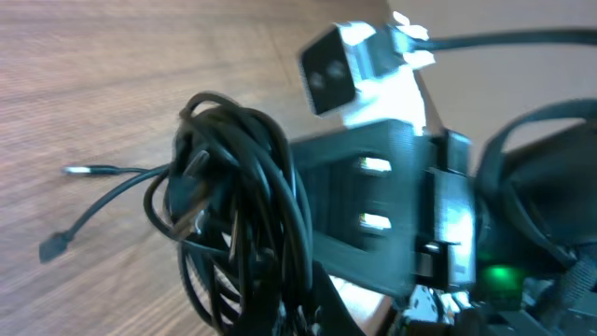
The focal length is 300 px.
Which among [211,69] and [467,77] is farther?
[467,77]

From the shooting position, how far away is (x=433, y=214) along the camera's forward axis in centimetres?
11.9

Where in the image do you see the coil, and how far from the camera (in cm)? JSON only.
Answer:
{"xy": [238, 215], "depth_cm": 9.6}

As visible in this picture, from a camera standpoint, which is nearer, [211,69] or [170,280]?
[170,280]

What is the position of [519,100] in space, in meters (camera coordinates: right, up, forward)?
(0.487, 0.152, 0.664)

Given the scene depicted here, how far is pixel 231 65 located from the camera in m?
0.363

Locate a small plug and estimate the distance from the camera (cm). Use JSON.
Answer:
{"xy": [55, 246], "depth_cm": 21.2}

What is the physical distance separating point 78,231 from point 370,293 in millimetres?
352

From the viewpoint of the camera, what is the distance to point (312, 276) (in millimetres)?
80

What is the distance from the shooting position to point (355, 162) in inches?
4.44

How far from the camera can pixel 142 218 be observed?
254 millimetres

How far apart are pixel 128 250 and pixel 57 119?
0.379ft

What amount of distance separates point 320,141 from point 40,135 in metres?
0.230

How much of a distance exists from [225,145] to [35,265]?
0.204 metres

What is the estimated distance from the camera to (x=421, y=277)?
4.73 inches

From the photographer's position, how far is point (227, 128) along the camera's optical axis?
92mm

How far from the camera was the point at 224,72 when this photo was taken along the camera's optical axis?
1.157ft

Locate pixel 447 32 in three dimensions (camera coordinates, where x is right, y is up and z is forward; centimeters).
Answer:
(34.5, 31.9, 70.0)

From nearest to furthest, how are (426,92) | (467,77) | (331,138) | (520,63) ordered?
1. (331,138)
2. (520,63)
3. (467,77)
4. (426,92)
